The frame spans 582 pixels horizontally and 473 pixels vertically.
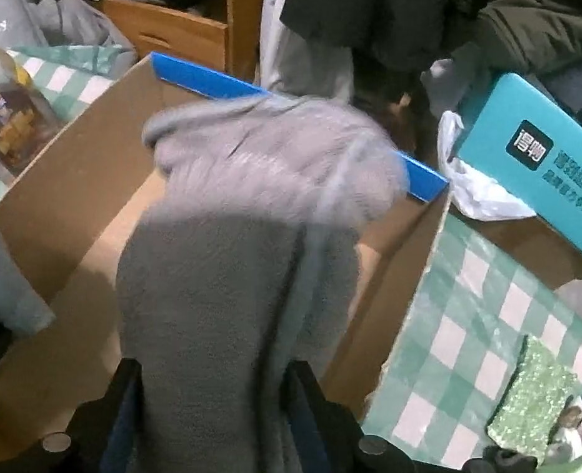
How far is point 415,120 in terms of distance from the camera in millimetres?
726

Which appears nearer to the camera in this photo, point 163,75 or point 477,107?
point 163,75

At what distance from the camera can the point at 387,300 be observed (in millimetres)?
224

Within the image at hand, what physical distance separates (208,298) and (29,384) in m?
0.222

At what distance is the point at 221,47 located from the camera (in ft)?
2.310

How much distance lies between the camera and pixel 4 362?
232 mm

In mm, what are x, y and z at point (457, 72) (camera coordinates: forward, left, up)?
(497, -255, 242)

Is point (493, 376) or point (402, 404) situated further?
point (493, 376)

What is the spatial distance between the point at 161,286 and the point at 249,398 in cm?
4.7

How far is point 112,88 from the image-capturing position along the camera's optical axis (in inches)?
9.04

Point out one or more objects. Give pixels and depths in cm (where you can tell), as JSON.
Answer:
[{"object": "green sponge", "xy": [534, 402]}, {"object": "teal box", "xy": [559, 184]}, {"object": "long grey fleece sock", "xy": [227, 340], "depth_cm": 11.6}]

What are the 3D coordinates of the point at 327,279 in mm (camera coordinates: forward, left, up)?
(140, -13, -15)

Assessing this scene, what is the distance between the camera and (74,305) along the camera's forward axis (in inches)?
10.42

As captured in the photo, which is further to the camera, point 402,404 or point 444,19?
point 444,19

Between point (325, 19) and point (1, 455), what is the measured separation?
0.571m

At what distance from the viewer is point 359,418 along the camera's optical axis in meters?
0.148

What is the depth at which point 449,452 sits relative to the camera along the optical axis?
0.851 feet

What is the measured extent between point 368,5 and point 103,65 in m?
0.383
